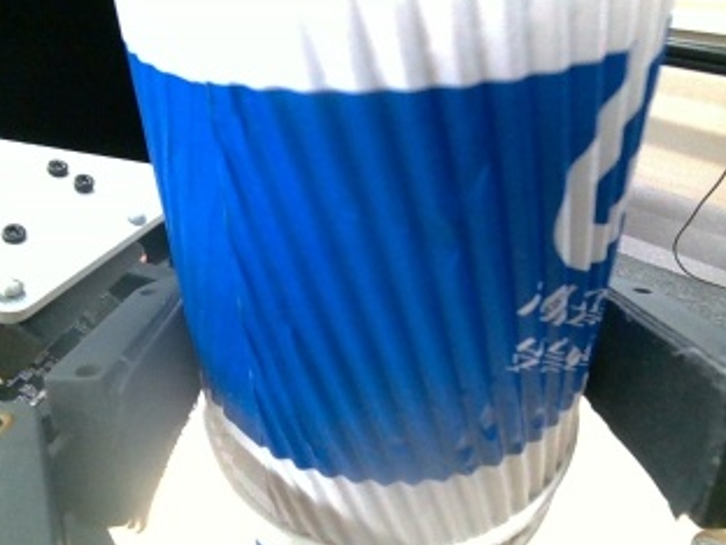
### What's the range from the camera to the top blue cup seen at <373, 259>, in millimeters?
Depth: 53 mm.

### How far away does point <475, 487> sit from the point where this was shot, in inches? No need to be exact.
Looks like 3 in.

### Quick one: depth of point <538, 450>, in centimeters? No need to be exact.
7 cm.

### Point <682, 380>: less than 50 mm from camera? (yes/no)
No

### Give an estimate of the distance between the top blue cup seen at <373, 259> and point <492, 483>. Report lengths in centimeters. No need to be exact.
Estimated: 4 cm.

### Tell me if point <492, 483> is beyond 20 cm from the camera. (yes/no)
No

